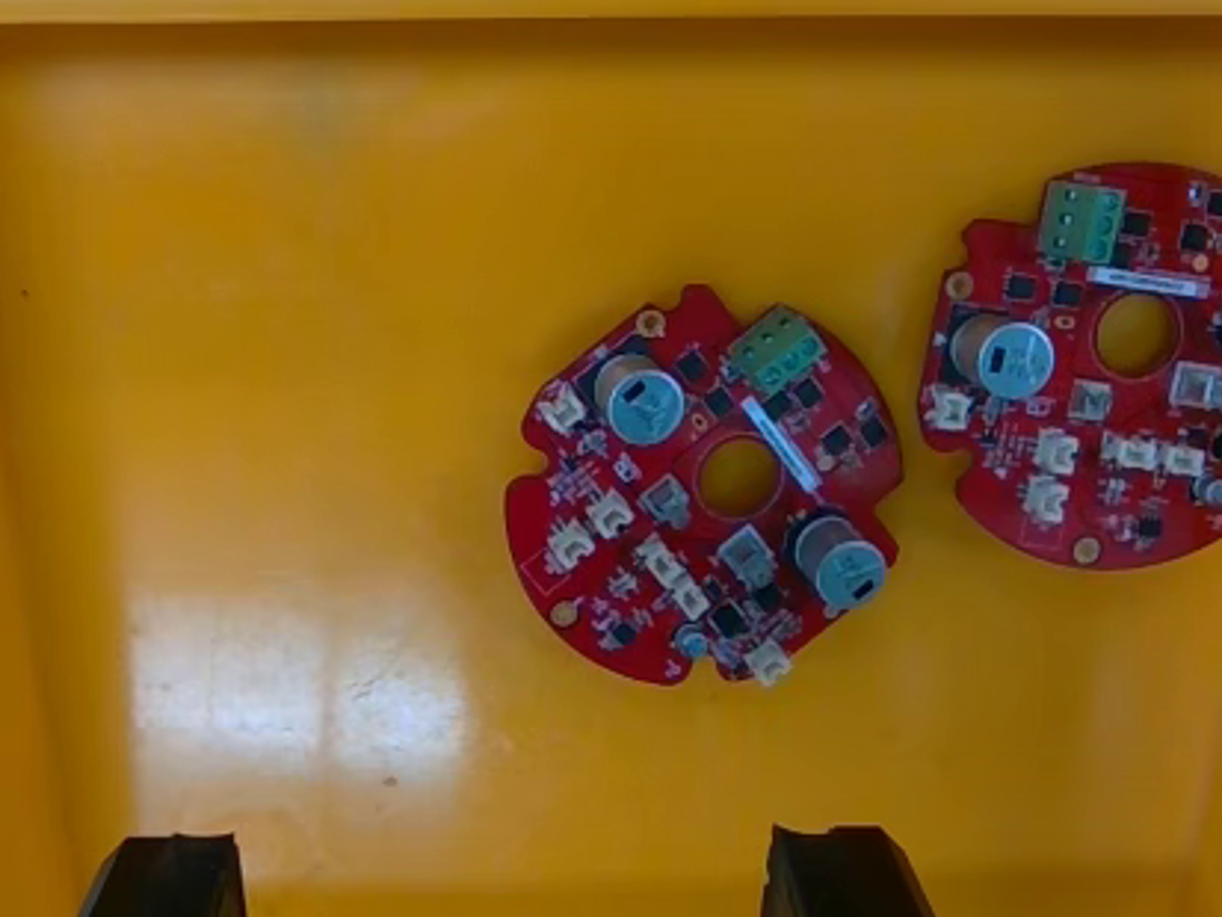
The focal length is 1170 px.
If a hook dragged the green terminal block at (1072, 220) horizontally until it lined up with the picture's centre, would it move left or right? Return JSON.
Answer:
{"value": "left"}
Would a negative result for the width of the circuit board at (628, 542) minus the width of the green terminal block at (1072, 220) indicate a calculation mistake? Return JSON.
Answer:
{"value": "yes"}
